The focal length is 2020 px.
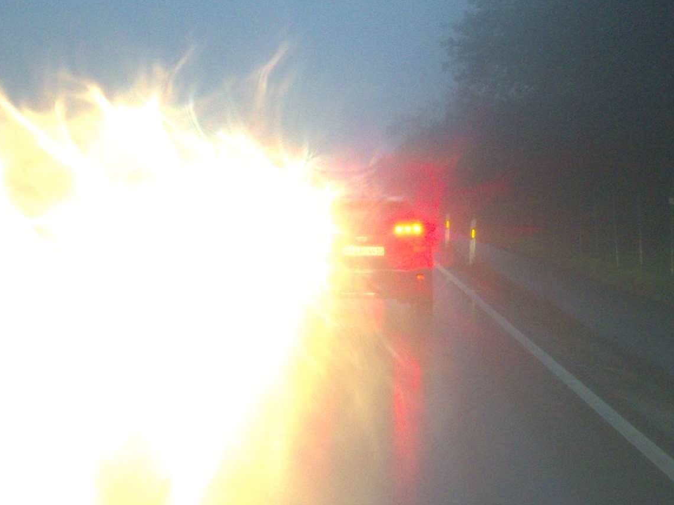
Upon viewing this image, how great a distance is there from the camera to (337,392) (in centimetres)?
2385

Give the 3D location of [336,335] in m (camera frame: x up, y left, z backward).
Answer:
(-0.98, 0.01, -23.91)

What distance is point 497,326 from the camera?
940 inches

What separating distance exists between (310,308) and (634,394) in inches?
300

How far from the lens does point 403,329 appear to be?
2408cm

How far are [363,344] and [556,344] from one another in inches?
174

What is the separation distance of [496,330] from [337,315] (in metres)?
1.90

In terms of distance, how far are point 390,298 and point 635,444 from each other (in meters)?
11.4

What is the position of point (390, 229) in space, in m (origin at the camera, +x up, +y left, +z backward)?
(0.27, -0.64, -23.93)

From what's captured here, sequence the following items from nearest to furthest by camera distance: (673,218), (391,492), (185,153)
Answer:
(391,492)
(185,153)
(673,218)

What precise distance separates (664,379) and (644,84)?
21.0 metres

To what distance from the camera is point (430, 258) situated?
2397 cm

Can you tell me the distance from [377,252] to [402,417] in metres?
1.96

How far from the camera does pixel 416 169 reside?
931 inches

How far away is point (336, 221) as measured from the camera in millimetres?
24008

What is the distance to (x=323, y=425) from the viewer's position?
2392 cm

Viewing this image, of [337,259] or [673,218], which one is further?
[673,218]

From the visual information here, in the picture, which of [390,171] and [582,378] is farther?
[390,171]

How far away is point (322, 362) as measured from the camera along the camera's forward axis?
23.9 meters

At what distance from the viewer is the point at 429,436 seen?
79.0ft

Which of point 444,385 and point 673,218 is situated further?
point 673,218

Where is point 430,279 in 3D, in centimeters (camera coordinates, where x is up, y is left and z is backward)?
(-32, -111, -2395)

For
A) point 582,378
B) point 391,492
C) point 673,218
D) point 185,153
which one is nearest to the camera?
point 582,378
